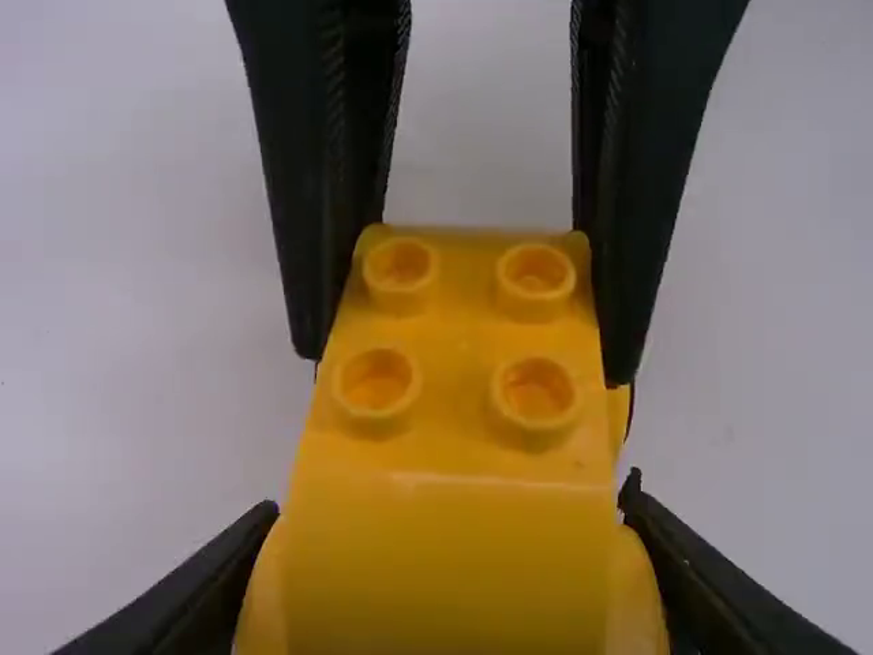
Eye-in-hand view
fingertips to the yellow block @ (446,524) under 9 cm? Yes
